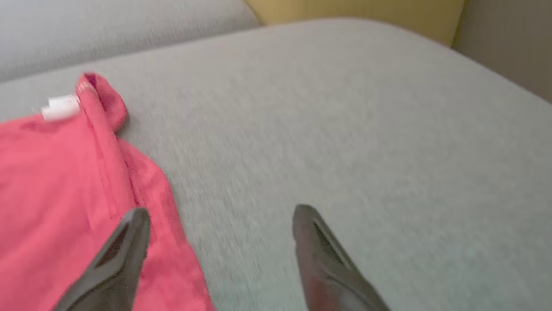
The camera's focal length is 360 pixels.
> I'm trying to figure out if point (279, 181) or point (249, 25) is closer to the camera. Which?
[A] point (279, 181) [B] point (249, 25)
[A]
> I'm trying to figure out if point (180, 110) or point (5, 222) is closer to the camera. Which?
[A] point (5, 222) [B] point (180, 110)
[A]
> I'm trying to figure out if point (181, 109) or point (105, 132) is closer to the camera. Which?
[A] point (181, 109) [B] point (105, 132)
[B]
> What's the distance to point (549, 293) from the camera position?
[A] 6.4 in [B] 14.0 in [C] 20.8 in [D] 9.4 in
[A]
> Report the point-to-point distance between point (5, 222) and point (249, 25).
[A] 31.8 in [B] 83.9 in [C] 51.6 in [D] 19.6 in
[D]
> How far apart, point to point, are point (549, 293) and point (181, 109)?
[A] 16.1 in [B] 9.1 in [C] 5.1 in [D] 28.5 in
[B]
